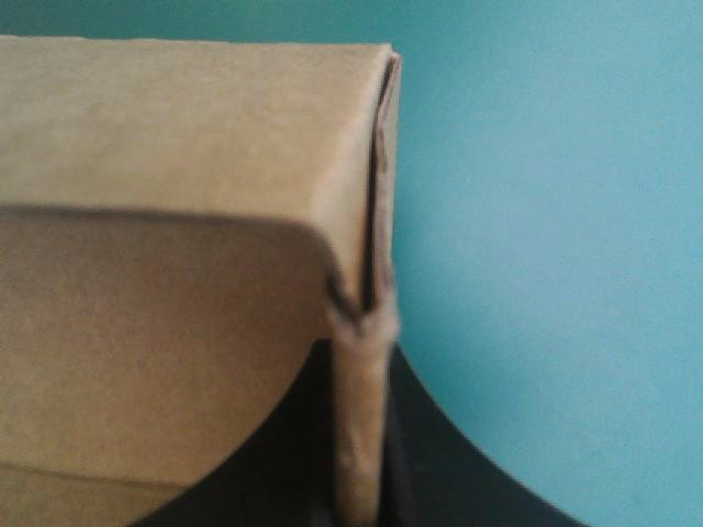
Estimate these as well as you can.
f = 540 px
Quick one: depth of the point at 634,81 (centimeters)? around 21.5 centimeters
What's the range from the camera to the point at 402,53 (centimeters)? around 22.9 centimeters
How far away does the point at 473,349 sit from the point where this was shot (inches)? around 8.4 inches
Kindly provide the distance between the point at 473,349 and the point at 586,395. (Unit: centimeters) around 4.4 centimeters
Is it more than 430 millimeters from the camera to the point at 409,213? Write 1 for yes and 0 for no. 0
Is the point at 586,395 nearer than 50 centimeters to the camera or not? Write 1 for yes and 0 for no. 1
